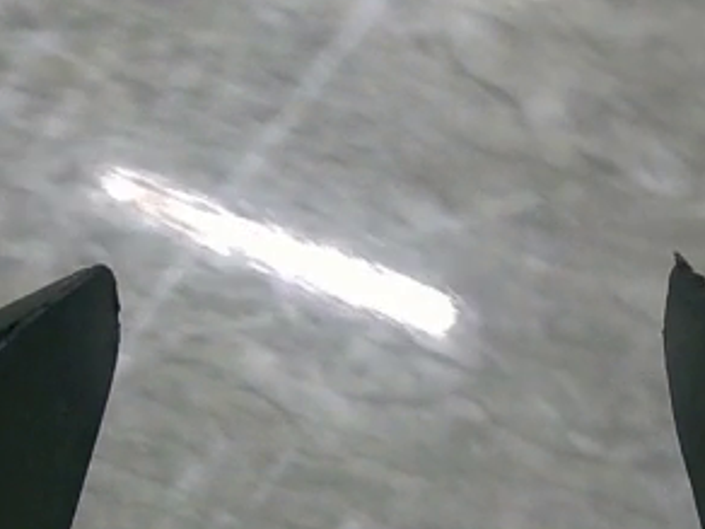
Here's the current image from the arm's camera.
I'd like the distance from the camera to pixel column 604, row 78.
11.4 inches.
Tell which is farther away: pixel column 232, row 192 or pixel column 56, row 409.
Pixel column 232, row 192.
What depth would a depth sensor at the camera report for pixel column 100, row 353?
5.8 inches.
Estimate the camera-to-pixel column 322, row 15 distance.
12.8 inches.
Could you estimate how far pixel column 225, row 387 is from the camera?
14.2 inches.
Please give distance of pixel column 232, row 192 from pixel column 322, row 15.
2.8 inches.
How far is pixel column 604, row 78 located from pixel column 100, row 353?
7.8 inches.
